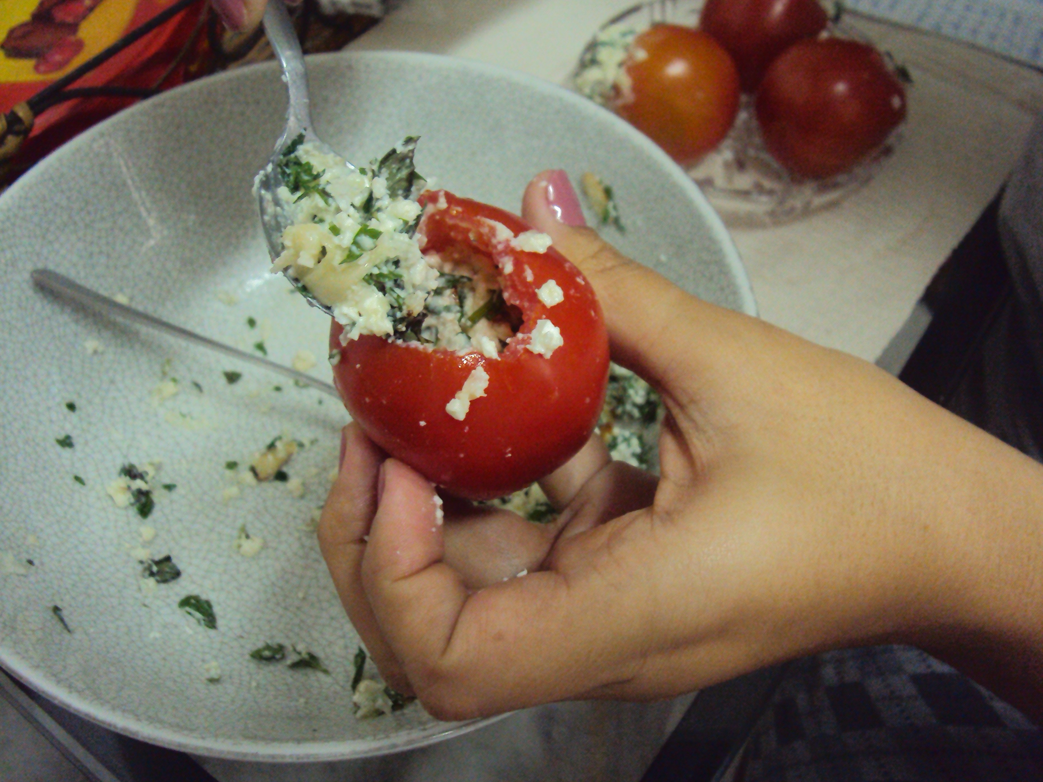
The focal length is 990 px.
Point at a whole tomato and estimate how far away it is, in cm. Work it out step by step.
Pixel: (517, 376)
Edges: (438, 485), (528, 226)
Size in the image = √((528 - 438)² + (485 - 226)²) = 274 px
Real size ≈ 6.2 cm
Depth = focal length × real size / size in the image = 990 × 6.2 / 274 = 22.4 cm
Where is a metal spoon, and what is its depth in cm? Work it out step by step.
Pixel: (162, 325)
Edges: (32, 275), (339, 394)
Size in the image = √((339 - 32)² + (394 - 275)²) = 329 px
Real size ≈ 9.7 cm
Depth = focal length × real size / size in the image = 990 × 9.7 / 329 = 29.2 cm
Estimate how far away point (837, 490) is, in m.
0.196
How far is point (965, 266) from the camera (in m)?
0.356
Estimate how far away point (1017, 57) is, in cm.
40.3
